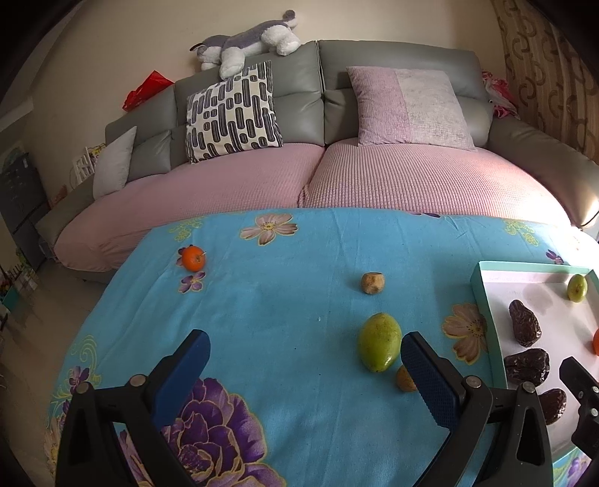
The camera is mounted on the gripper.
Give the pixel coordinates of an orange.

(194, 257)

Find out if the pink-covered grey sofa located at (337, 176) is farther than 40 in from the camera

No

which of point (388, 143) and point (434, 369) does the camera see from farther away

Point (388, 143)

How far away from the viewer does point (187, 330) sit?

9.0 in

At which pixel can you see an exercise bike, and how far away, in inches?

I can't spot any exercise bike.

